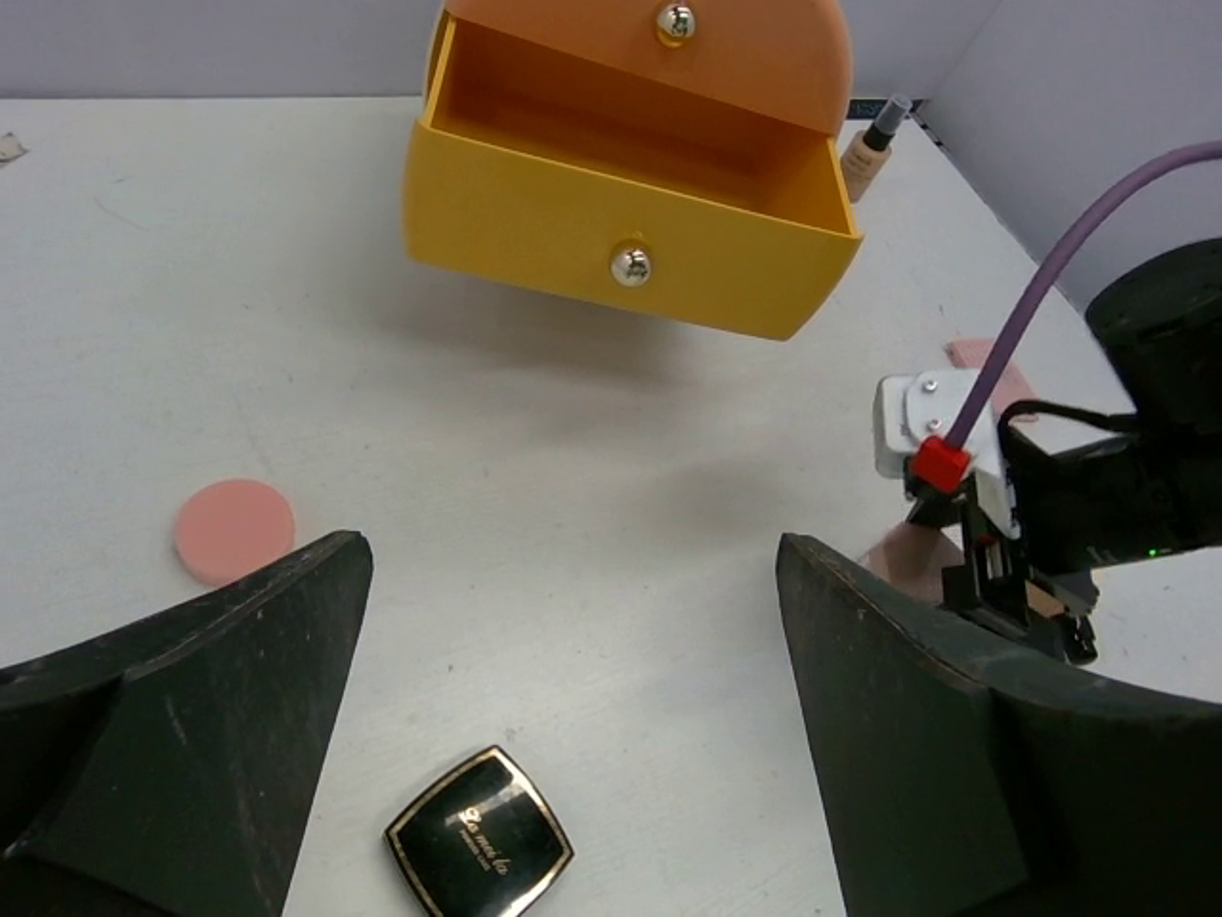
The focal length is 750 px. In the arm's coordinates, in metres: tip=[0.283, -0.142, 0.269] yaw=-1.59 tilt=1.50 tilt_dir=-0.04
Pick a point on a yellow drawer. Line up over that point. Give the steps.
Yellow drawer: at (562, 182)
Where the gripper would land: (438, 789)
Error right in the image ≈ 0.011 m
Error up in the image ≈ 0.233 m
Image right, in the arm's axes = (cos(yaw), sin(yaw)) = (cos(-1.59), sin(-1.59)) = (-0.019, -1.000)
Image up, in the arm's axes = (-sin(yaw), cos(yaw)) = (1.000, -0.019)
Move = error right · image right + error up · image up = 0.011 · (-0.019, -1.000) + 0.233 · (1.000, -0.019) = (0.233, -0.015) m
New position = tip + move = (0.283, -0.142) + (0.233, -0.015) = (0.516, -0.157) m
Length of the move = √(0.233² + (-0.015)²) = 0.233 m
Lined up to begin with (within 0.02 m)? 0.233 ≥ 0.02, so no
